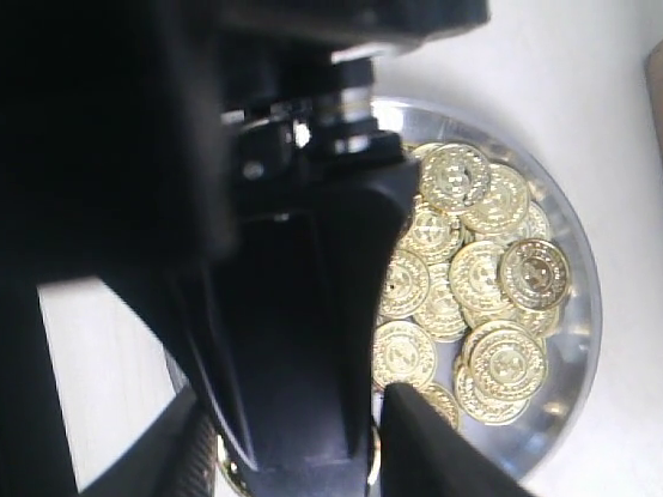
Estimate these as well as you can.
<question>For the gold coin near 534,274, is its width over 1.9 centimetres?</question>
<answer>yes</answer>
